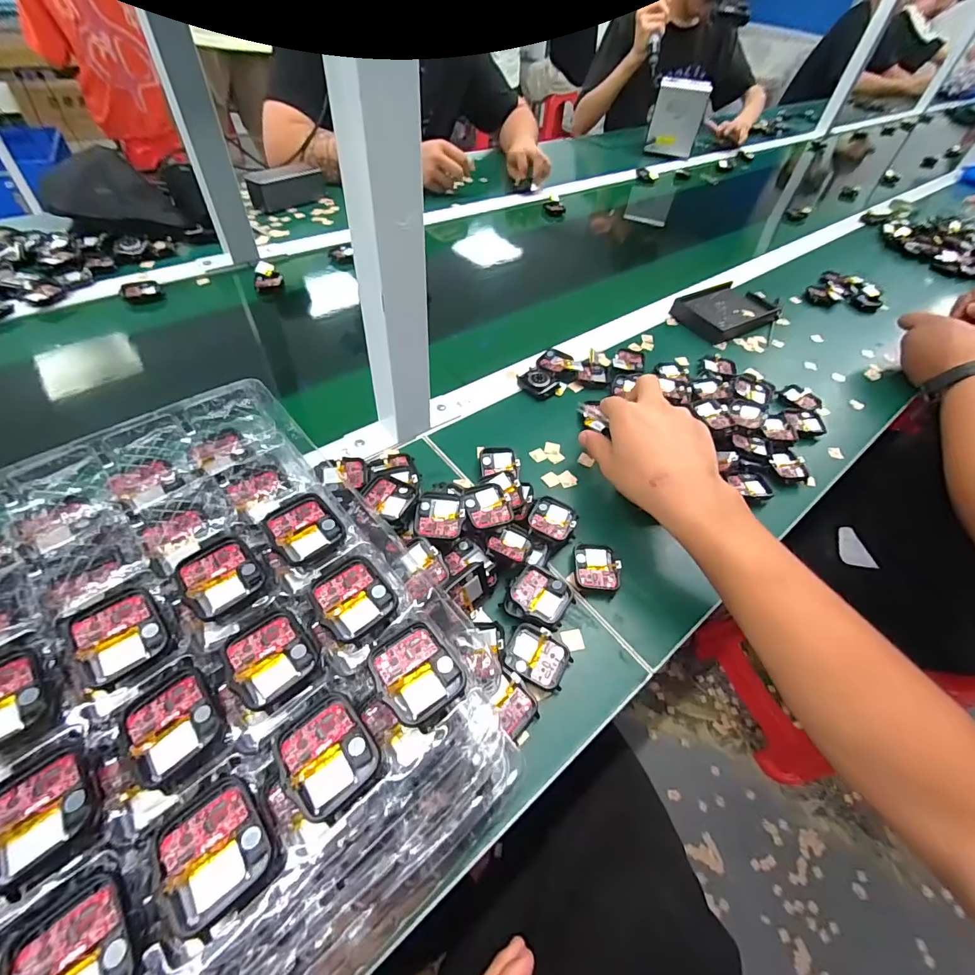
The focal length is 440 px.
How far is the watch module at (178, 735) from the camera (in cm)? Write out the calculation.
Edge pixels: (128, 760), (216, 701)
Physical size ≈ 4.8 cm
Size in the image = √((216 - 128)² + (760 - 701)²) = 106 px
Depth = focal length × physical size / size in the image = 440 × 4.8 / 106 = 19.9 cm
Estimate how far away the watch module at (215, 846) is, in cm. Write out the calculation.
Edge pixels: (160, 890), (265, 820)
Physical size ≈ 5.0 cm
Size in the image = √((265 - 160)² + (890 - 820)²) = 126 px
Depth = focal length × physical size / size in the image = 440 × 5.0 / 126 = 17.5 cm
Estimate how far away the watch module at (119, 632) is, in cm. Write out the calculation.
Edge pixels: (74, 660), (160, 615)
Physical size ≈ 4.8 cm
Size in the image = √((160 - 74)² + (660 - 615)²) = 97 px
Depth = focal length × physical size / size in the image = 440 × 4.8 / 97 = 21.8 cm
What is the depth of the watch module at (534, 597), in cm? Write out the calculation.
Edge pixels: (509, 584), (565, 612)
Physical size ≈ 4.9 cm
Size in the image = √((565 - 509)² + (612 - 584)²) = 63 px
Depth = focal length × physical size / size in the image = 440 × 4.9 / 63 = 34.2 cm
